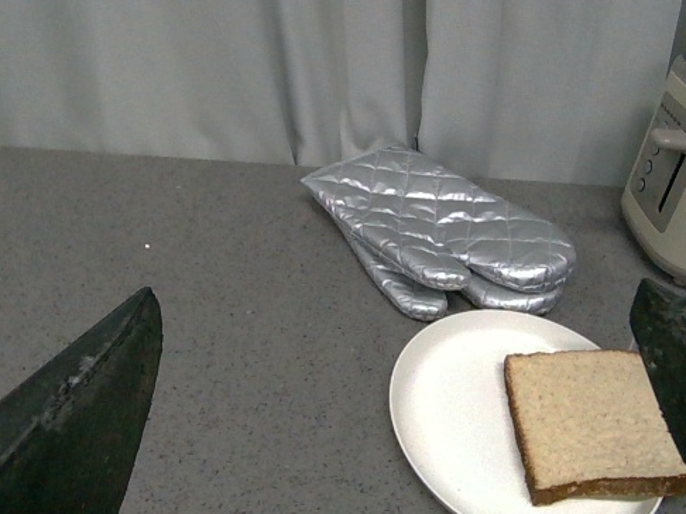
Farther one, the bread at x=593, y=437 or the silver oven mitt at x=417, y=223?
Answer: My answer is the silver oven mitt.
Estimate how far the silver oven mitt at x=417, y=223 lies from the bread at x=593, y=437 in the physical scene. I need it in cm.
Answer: The distance is about 24.3 centimetres.
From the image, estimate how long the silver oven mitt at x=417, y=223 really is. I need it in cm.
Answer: Approximately 27.5 centimetres.
